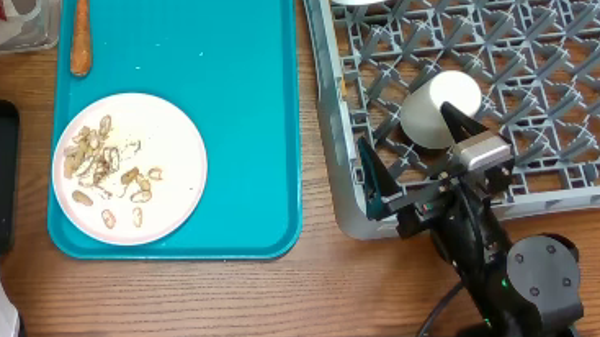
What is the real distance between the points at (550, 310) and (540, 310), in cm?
0.7
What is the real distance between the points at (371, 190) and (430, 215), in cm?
7.3
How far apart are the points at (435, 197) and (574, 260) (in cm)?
12.7
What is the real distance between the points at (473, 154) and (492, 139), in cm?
4.8
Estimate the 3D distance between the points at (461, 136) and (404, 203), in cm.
11.6
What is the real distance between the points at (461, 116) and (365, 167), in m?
0.107
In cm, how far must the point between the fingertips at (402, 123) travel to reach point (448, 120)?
4.8
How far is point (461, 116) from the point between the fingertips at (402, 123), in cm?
5.6
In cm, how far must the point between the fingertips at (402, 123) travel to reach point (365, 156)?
5.7
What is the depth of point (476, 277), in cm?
66.0
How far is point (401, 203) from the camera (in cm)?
67.6
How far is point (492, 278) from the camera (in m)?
0.616
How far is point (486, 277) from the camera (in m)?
0.633
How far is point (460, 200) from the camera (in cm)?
67.7
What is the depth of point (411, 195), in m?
0.680
